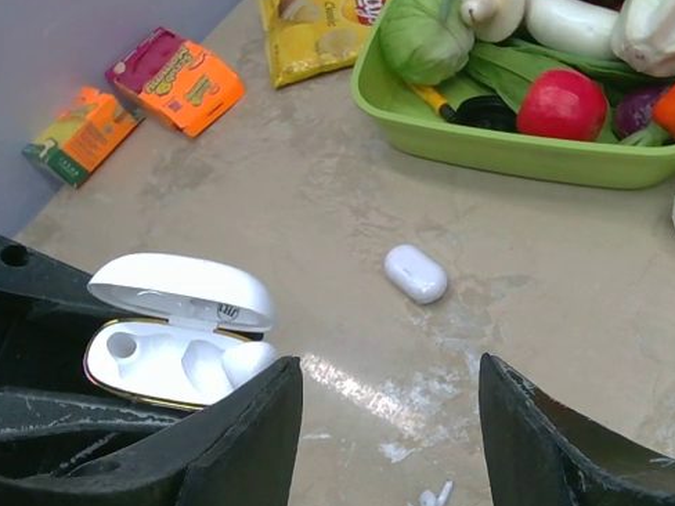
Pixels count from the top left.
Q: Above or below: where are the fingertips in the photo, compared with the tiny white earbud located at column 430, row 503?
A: Above
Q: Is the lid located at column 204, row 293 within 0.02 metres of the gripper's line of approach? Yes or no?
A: No
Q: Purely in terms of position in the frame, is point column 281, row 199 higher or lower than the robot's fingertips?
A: Higher
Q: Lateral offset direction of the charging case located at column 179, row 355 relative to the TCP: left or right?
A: left
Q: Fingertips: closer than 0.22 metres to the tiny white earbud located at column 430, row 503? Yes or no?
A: No
